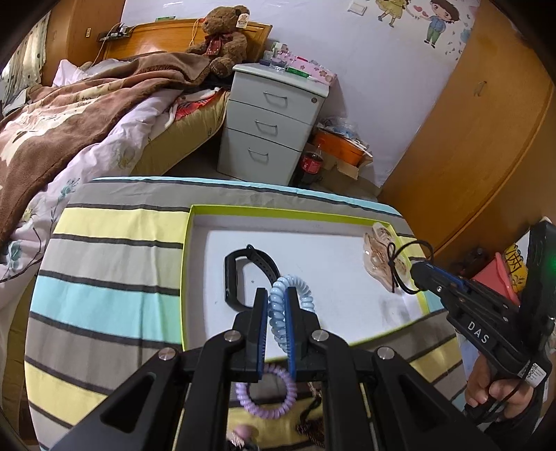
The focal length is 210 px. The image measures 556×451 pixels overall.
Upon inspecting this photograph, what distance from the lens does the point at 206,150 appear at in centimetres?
108.0

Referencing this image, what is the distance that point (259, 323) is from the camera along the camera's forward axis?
0.269ft

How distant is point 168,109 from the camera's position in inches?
23.26

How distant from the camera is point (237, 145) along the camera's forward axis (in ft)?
3.096

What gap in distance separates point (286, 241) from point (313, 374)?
19.6 cm

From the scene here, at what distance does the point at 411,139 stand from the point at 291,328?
1.497 metres

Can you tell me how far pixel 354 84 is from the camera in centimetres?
94.4

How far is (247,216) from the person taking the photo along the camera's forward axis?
233 mm

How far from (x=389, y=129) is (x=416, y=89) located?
0.351 metres

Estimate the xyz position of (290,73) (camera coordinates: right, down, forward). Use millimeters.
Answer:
(77, -815, 814)

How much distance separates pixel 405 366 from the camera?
0.169ft

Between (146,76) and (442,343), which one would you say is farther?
(146,76)

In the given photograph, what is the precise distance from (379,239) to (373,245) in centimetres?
1.2

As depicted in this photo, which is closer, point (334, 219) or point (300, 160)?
point (334, 219)

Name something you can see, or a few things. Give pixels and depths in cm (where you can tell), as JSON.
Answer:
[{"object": "black fitness band", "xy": [231, 274]}, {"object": "lilac spiral hair tie", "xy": [264, 392]}, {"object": "pale blue spiral hair tie", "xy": [277, 301]}, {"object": "striped cloth", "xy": [114, 263], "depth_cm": 17.3}]

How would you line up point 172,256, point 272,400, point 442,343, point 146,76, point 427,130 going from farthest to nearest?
point 427,130 > point 146,76 > point 442,343 > point 172,256 > point 272,400

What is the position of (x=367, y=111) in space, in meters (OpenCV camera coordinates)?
(0.561, -0.775, 1.047)

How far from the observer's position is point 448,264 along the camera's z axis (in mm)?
657
